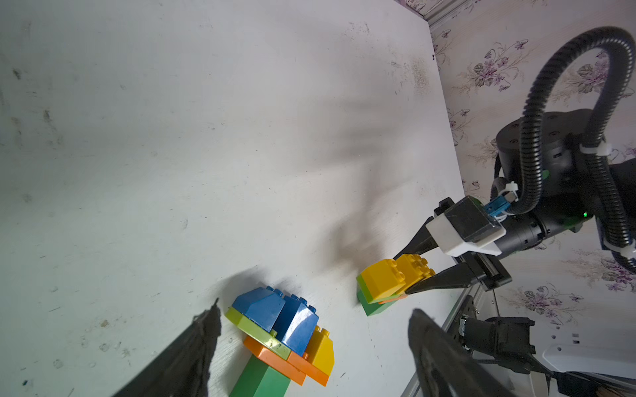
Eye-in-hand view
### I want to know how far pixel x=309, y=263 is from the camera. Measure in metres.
About 0.280 metres.

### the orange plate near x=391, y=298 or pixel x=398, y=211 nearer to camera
The orange plate near x=391, y=298 is the nearer one.

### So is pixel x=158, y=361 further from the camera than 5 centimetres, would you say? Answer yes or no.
yes

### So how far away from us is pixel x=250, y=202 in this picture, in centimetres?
I'd say 24.0 centimetres.

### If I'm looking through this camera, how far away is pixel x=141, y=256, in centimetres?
Close to 17.7 centimetres.

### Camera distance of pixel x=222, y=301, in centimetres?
Somewhere near 21.1 centimetres.

